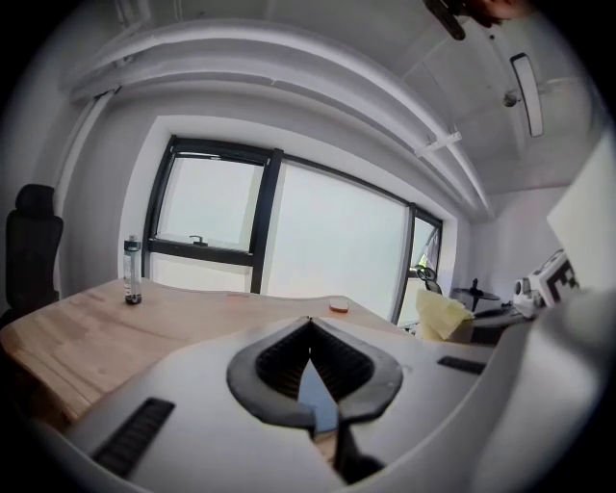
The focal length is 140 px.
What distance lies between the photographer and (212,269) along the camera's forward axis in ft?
3.279

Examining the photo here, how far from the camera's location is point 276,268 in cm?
118.3

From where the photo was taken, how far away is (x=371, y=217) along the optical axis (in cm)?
145.5

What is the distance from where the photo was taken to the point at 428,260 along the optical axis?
1912 millimetres

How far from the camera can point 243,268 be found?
1.070m

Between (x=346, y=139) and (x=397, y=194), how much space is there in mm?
966

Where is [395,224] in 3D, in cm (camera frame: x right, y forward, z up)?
(103.0, 156.4, 24.7)

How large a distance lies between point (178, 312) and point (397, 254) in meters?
1.951

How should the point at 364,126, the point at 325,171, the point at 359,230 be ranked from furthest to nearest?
the point at 359,230, the point at 325,171, the point at 364,126

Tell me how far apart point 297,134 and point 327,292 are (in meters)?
1.308

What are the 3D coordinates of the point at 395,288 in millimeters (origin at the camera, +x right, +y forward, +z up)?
(1052, 1570, -519)

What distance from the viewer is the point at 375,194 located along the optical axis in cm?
147.7

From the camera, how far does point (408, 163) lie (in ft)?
3.903

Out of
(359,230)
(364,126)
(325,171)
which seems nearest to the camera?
(364,126)

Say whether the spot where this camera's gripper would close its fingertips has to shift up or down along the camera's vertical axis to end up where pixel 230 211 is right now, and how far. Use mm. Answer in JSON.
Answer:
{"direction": "up", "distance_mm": 326}

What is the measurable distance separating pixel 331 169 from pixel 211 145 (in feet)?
3.512

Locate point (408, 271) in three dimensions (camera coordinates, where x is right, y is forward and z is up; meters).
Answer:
(1.199, 1.523, -0.304)

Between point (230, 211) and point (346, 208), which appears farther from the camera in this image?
point (346, 208)

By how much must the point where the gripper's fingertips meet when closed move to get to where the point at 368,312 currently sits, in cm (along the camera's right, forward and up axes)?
(30.8, 58.5, -29.9)

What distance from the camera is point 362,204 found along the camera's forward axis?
1422 millimetres

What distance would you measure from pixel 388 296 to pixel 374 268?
0.440 metres

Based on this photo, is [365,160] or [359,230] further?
[359,230]

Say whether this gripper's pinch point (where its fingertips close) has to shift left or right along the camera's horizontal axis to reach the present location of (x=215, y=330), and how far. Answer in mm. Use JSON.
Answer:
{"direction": "left", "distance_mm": 308}

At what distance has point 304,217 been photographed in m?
1.245

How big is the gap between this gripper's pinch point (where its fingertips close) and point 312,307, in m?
0.648

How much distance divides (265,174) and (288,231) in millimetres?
497

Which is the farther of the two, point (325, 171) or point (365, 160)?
point (325, 171)
